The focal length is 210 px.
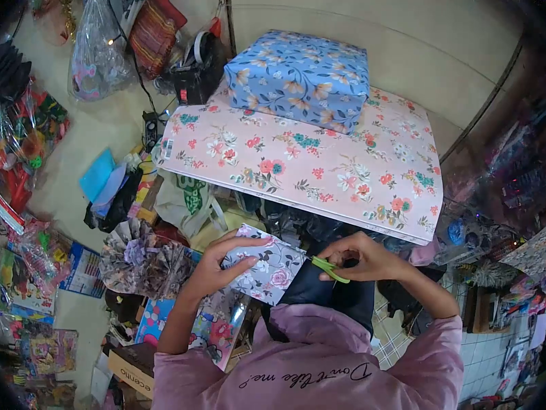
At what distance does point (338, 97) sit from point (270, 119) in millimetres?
119

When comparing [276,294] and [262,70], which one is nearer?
[262,70]

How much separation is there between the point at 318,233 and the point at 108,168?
3.012 feet

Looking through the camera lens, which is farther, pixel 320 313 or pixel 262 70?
pixel 320 313

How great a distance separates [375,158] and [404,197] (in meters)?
0.077

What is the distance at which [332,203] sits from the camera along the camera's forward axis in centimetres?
29.9

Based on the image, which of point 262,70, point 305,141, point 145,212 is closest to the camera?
point 262,70

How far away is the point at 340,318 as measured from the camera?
460 millimetres

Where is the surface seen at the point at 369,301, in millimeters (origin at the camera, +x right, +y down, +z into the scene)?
(309, 308, 570)

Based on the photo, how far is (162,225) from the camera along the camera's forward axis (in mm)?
854

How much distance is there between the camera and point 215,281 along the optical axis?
0.284 metres

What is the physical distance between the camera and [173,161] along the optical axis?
33.2 centimetres

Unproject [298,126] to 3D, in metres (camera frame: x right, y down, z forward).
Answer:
(0.040, -0.125, 0.315)

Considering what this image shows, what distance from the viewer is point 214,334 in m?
0.572

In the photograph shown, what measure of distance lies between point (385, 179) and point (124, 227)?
0.566 metres

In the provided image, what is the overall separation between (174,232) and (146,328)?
1.492ft

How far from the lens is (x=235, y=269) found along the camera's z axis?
11.32 inches

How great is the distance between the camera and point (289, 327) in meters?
0.416

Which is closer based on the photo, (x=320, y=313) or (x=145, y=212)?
(x=320, y=313)

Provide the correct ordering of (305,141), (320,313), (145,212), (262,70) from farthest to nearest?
(145,212)
(320,313)
(305,141)
(262,70)

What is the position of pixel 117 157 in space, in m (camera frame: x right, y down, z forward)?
(-0.729, -0.220, 0.764)

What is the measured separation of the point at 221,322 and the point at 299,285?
0.294 metres

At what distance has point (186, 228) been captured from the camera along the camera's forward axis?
745 millimetres
